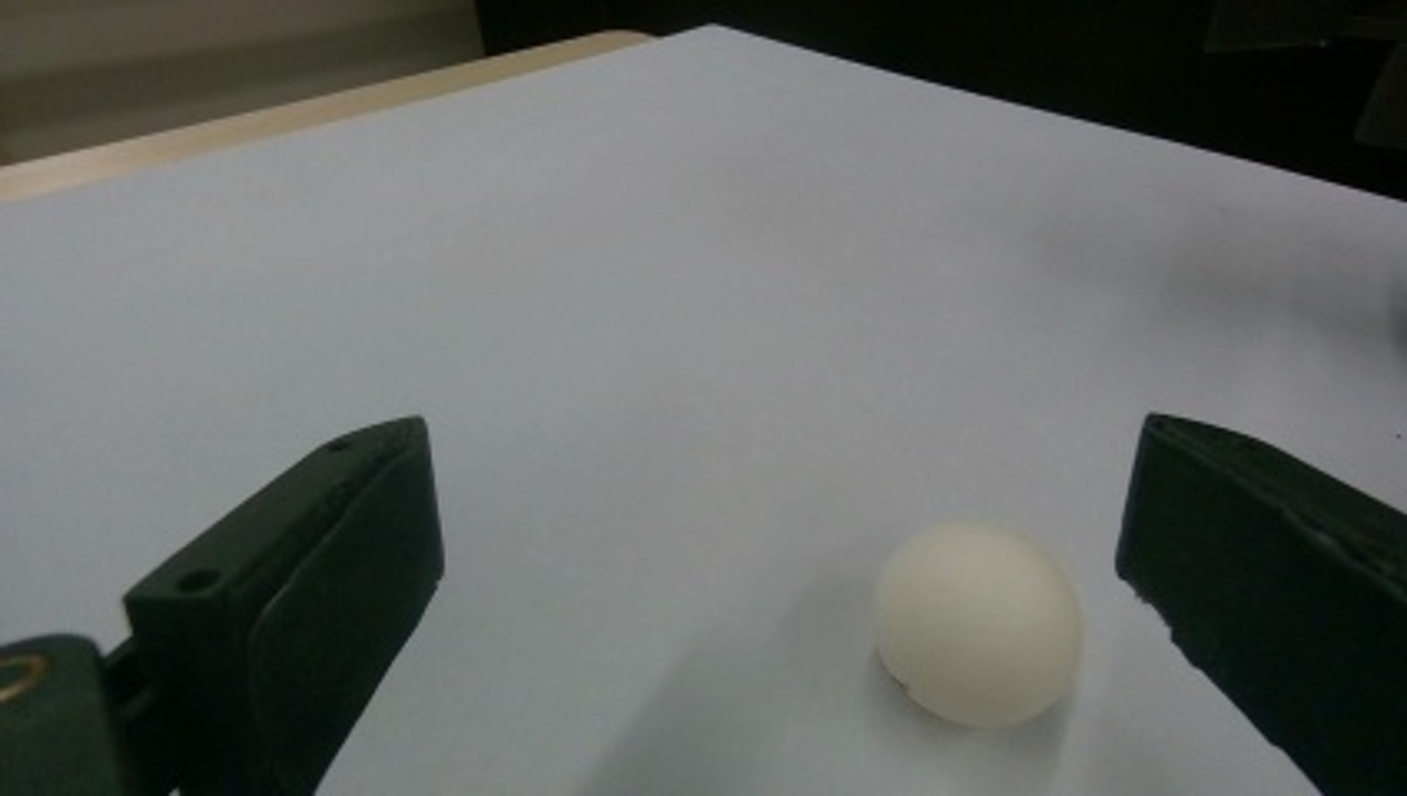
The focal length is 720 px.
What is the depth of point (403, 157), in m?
0.351
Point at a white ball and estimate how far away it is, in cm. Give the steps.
Position in the image: (980, 621)
Edge pixels: (877, 625), (1080, 625)
Size in pixels = 1080 - 877 = 203 px
Actual size: about 3.9 cm
Depth = focal length * actual size / size in pixels = 720 * 3.9 / 203 = 13.8 cm
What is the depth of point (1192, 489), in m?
0.078
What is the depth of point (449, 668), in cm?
15.6
